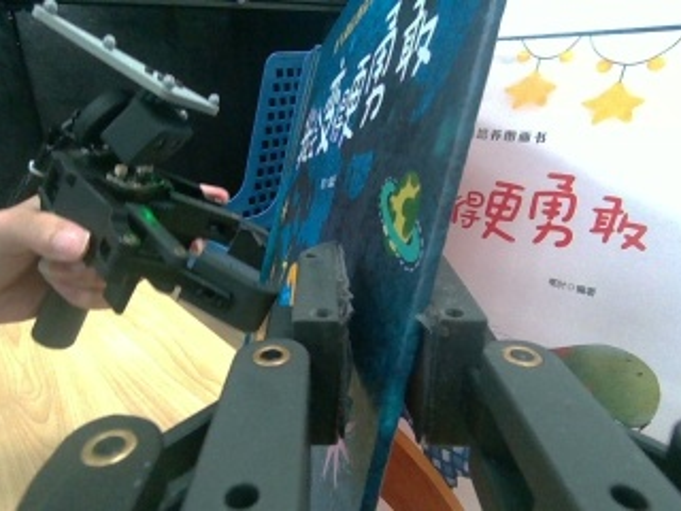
Length of the straight line joining pixel <201, 130> and pixel <30, 141>?
[A] 22 centimetres [B] 12 centimetres [C] 6 centimetres [D] 41 centimetres
D
Pixel <294, 22> is how far from pixel <11, 333>?
[A] 121 centimetres [B] 63 centimetres [C] 17 centimetres [D] 33 centimetres
A
Along the viewing direction, how far away is pixel <294, 22>?
[A] 253 centimetres [B] 139 centimetres
B
How far is pixel <333, 388> from where the picture was taken?
[A] 4 centimetres [B] 15 centimetres [C] 8 centimetres [D] 2 centimetres
C
Which is at a greater distance from the camera, pixel <201, 130> or pixel <30, 141>?
[A] pixel <201, 130> [B] pixel <30, 141>
A
